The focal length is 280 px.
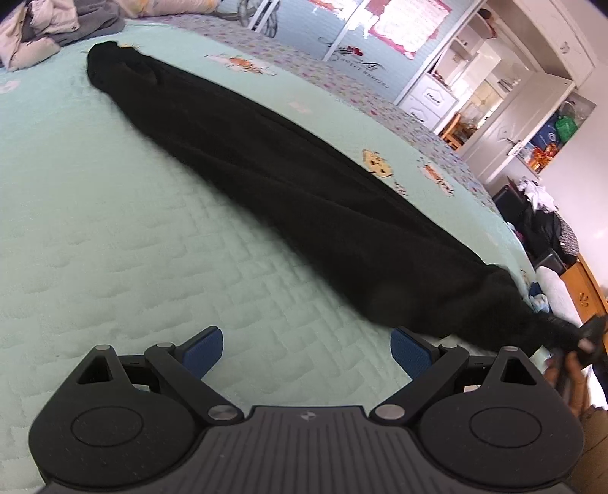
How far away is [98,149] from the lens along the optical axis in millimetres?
201

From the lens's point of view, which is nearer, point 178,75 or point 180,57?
point 178,75

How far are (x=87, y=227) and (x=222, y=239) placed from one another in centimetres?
10.8

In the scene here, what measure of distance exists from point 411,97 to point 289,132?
2.221 meters

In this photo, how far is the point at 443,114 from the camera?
2.049 metres

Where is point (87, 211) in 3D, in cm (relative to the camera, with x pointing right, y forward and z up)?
(-16.5, 16.4, 3.8)

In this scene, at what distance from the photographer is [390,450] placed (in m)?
0.048

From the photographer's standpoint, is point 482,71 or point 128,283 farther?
point 482,71

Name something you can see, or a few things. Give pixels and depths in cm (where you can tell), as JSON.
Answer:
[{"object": "mint-green quilted bed", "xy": [113, 227], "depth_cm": 17.0}, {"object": "long black garment", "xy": [288, 182]}]

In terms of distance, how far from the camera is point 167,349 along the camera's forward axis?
0.305 feet

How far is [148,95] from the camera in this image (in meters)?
0.269

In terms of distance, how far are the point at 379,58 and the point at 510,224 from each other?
162.1 centimetres

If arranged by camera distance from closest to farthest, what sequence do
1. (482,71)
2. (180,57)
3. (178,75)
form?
1. (178,75)
2. (180,57)
3. (482,71)

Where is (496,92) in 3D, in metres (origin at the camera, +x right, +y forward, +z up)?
(3.466, 3.641, 3.116)

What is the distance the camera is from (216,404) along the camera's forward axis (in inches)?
2.47

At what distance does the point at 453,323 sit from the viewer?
27.0 cm

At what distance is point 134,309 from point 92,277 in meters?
0.037

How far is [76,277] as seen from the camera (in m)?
0.136
